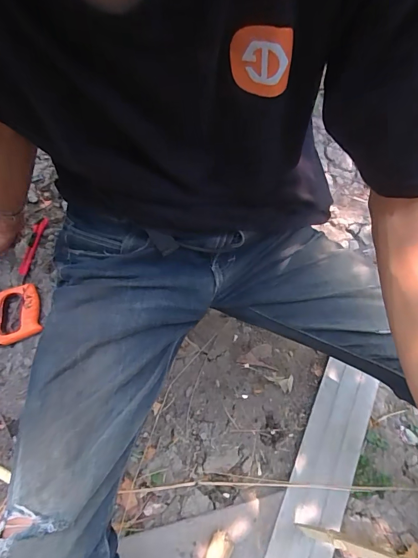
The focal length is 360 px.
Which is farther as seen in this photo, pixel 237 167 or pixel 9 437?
pixel 9 437

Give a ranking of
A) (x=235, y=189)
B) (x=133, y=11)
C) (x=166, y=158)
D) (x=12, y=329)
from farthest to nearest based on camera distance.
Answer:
1. (x=12, y=329)
2. (x=235, y=189)
3. (x=166, y=158)
4. (x=133, y=11)

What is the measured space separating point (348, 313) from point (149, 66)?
400 mm

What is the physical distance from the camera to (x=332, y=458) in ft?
2.264

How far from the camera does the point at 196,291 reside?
48.5cm

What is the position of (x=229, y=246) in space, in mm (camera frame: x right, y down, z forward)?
(27, -41, 469)

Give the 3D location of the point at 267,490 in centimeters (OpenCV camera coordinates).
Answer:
(11.0, 39.6, 67.9)

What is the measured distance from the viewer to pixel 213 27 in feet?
0.829

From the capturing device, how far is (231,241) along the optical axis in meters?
0.466

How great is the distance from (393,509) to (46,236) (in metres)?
0.896

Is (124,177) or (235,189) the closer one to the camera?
(124,177)

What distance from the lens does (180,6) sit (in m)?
0.236

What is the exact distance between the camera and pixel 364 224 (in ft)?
2.948

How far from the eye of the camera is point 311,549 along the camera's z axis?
0.635m

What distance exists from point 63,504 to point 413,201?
0.467 metres

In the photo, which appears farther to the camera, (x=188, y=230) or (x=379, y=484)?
(x=379, y=484)

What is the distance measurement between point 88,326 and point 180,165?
0.223m

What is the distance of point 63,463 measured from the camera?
40.1cm

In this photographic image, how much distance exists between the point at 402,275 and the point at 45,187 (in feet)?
2.696

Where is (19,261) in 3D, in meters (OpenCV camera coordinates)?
(-0.425, -0.039, 0.813)

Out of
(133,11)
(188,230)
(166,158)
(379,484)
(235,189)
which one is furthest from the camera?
(379,484)

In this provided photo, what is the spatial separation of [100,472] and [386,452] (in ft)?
1.867

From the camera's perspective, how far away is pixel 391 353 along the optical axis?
19.52 inches
